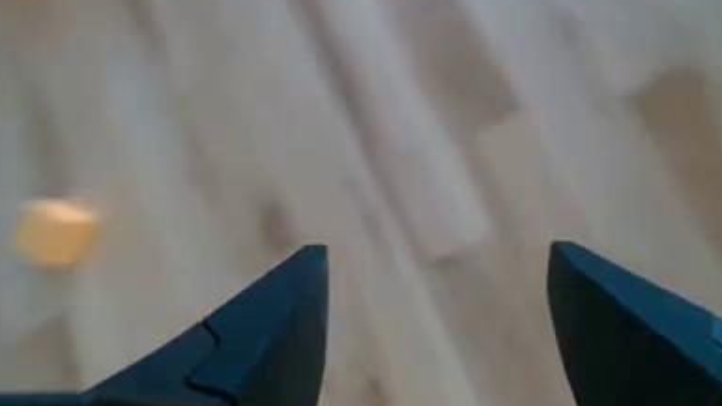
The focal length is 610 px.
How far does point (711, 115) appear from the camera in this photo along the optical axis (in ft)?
0.91

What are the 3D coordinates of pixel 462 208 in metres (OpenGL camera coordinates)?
(0.053, -0.003, -0.312)

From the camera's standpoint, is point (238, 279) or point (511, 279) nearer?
point (511, 279)

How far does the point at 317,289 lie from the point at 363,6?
278 millimetres

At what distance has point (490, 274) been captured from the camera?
0.31 m

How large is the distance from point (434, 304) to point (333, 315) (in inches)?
2.19

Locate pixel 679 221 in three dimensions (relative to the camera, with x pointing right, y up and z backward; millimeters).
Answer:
(151, -9, -279)

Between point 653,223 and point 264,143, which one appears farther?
point 264,143

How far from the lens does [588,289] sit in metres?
0.09

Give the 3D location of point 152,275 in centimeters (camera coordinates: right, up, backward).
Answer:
(-12.3, -4.3, -36.7)

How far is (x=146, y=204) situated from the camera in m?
0.37

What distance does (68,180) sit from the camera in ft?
1.29

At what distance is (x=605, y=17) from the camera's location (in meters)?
0.30

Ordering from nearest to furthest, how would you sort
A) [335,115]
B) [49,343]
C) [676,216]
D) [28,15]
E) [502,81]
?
[676,216]
[502,81]
[335,115]
[49,343]
[28,15]

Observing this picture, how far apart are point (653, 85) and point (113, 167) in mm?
316

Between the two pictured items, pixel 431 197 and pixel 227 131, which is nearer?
pixel 431 197

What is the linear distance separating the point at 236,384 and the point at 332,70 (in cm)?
29.5

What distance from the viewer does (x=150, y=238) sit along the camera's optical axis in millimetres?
370

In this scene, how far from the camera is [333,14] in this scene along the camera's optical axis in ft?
1.13

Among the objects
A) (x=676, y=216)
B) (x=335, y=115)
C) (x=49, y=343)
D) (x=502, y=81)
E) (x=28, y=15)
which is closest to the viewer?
(x=676, y=216)

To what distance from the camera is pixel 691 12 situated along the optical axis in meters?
0.28

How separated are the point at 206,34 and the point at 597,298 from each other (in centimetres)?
33.6

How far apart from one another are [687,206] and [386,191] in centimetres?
14.8
